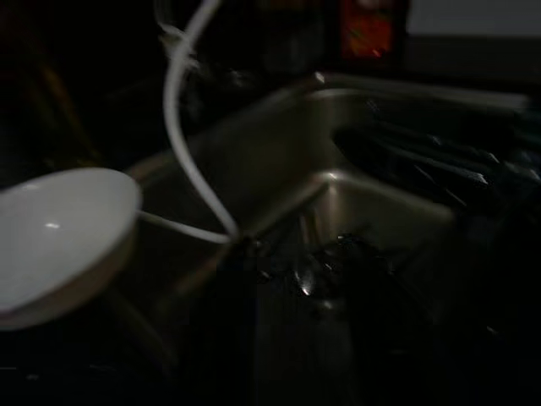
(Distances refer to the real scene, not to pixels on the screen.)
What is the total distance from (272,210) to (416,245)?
0.255 m

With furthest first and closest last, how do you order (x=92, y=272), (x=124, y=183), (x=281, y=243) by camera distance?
(x=281, y=243) > (x=124, y=183) > (x=92, y=272)

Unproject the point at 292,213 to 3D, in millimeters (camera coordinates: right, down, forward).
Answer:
(35, 23, 657)

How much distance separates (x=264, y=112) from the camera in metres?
0.578

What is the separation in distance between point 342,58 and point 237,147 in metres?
0.306

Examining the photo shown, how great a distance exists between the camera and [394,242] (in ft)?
1.892

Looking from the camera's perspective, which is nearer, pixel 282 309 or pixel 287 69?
pixel 282 309

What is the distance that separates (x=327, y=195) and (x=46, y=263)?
1.656 ft

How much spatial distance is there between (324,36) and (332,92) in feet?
0.428

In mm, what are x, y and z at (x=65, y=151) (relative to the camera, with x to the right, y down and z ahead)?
(-250, -60, 415)

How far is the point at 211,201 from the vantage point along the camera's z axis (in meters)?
0.334

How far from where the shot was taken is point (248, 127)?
1.817 feet

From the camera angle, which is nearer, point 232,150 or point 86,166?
point 86,166

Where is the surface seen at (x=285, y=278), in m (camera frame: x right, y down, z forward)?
(0.018, 0.122, 0.549)

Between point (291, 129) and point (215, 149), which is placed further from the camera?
point (291, 129)

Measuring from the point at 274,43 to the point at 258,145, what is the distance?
197 mm

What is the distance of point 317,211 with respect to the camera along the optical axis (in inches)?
25.97

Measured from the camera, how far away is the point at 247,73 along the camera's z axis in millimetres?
616

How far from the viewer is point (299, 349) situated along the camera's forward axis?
17.80 inches

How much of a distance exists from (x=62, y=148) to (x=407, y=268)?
1.645ft

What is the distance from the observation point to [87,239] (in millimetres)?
286

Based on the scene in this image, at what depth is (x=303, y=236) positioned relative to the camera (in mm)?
613

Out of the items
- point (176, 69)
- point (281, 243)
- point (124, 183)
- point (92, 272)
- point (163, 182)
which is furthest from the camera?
point (281, 243)
